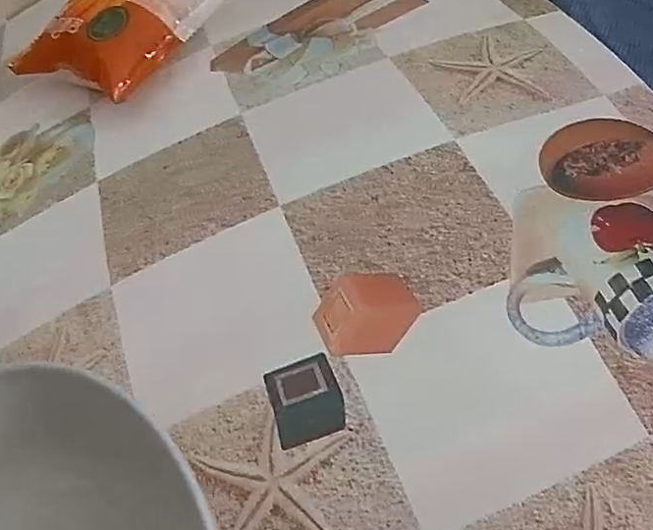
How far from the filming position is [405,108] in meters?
0.23

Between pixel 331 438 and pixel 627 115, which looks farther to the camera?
pixel 627 115

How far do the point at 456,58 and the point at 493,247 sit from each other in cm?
10.2

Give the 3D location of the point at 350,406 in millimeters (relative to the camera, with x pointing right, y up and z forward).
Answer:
(6, -39, 164)

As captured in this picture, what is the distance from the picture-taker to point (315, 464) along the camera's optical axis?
0.16m

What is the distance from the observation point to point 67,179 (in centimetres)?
25.3

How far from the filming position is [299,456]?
15.9cm

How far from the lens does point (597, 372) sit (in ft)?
0.51

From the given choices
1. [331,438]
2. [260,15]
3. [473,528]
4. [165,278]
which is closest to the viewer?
[473,528]

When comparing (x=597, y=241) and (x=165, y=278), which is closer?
(x=597, y=241)

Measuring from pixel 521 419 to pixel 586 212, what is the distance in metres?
0.08

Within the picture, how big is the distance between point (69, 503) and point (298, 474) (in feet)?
0.21

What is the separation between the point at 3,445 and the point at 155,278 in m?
0.08

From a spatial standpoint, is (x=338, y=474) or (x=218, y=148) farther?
(x=218, y=148)

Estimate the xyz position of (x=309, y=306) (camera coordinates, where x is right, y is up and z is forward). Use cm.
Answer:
(-0.5, -1.3, 18.5)

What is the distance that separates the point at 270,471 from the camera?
0.16m

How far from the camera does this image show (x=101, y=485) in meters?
0.14

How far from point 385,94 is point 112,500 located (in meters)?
0.18

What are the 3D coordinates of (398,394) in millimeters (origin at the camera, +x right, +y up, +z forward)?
(20, -36, 163)

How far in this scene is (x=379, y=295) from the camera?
0.598ft

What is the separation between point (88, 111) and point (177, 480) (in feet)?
0.72

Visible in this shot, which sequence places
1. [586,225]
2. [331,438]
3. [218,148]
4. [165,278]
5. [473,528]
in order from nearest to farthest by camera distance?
[473,528] → [331,438] → [586,225] → [165,278] → [218,148]

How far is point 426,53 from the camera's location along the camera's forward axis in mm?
248
